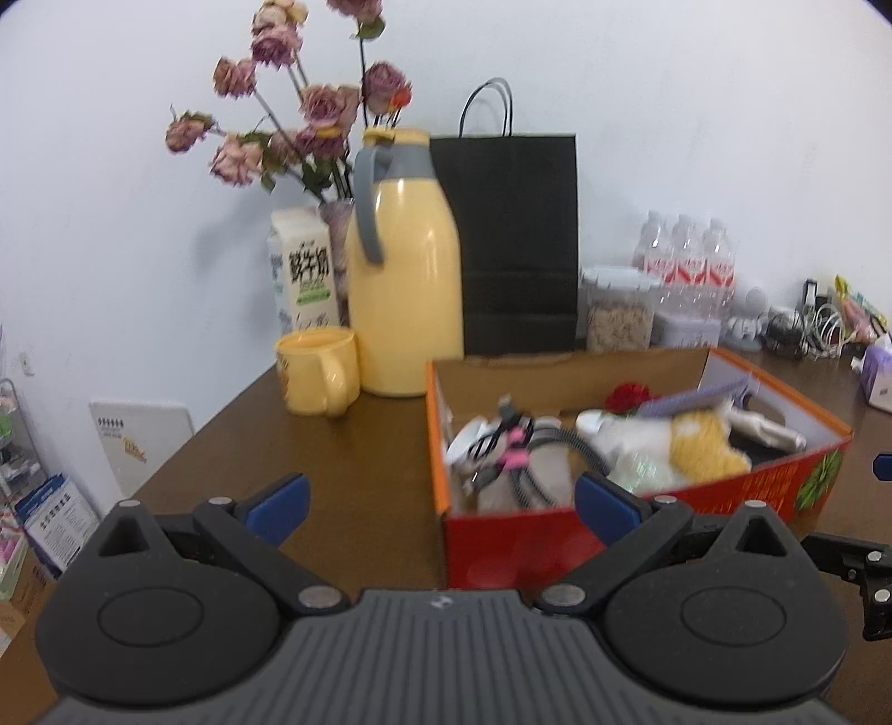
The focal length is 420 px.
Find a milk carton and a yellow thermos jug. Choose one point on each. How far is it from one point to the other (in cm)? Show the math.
Milk carton: at (304, 275), depth ≈ 53.5 cm
Yellow thermos jug: at (403, 290), depth ≈ 45.2 cm
Difference across the image ≈ 15.2 cm
Depth difference = 53.5 − 45.2 = 8.3 cm
Straight-line distance = √(difference across the image² + depth difference²) = √(15.2² + 8.3²) = 17.3 cm
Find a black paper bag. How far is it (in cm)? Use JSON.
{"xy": [510, 239], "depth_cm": 56.4}
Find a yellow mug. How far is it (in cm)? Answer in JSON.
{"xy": [317, 370], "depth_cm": 43.0}
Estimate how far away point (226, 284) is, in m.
0.732
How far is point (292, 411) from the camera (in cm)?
46.5
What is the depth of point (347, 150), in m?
0.484
